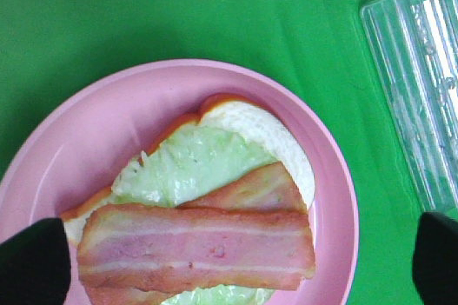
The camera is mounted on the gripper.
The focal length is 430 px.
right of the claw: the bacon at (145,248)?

no

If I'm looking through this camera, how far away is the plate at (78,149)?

about 9.2 in

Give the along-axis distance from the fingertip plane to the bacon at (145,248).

about 3.6 in

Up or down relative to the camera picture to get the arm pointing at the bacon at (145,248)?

down

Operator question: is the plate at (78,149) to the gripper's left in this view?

yes

